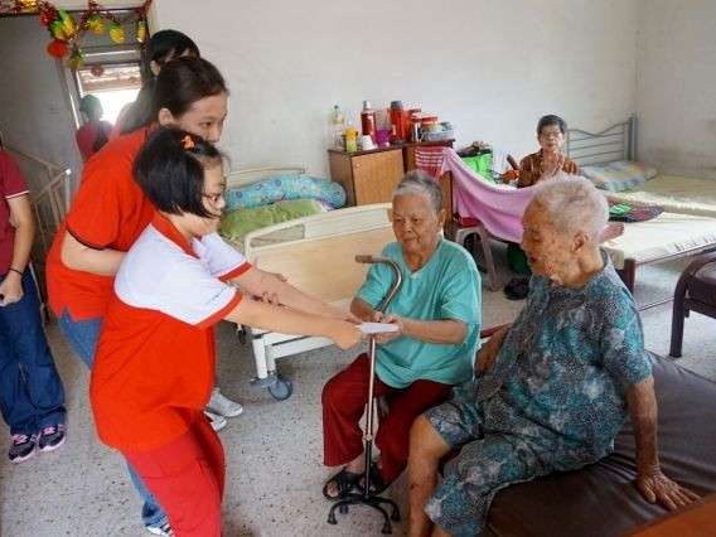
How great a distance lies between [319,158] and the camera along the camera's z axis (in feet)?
14.0

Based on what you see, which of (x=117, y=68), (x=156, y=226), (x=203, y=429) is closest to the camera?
(x=156, y=226)

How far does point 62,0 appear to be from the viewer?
349 cm

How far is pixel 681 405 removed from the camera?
166 cm

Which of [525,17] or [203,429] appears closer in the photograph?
[203,429]

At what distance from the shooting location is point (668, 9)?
4.73m

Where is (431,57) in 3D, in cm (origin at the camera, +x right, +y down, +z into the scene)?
(60, -171, 441)

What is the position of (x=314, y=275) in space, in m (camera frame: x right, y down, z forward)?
(-0.21, 0.03, 2.55)

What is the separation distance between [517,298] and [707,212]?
1400mm

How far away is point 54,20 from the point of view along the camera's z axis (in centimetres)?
347

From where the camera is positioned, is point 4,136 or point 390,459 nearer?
point 390,459

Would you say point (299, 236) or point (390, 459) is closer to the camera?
point (390, 459)

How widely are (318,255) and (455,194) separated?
1613 millimetres

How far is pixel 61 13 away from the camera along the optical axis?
11.4 feet

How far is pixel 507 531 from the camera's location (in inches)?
49.7

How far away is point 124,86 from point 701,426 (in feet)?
26.3

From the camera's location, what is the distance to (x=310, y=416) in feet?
8.15

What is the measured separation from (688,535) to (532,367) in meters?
0.65

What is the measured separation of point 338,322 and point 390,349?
445 millimetres

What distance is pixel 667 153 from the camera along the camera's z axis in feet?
16.5

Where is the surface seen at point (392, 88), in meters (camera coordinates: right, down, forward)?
(0.28, -1.44, 4.36)

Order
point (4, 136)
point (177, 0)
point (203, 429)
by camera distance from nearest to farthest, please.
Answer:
1. point (203, 429)
2. point (177, 0)
3. point (4, 136)

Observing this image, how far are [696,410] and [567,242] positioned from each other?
2.38 feet
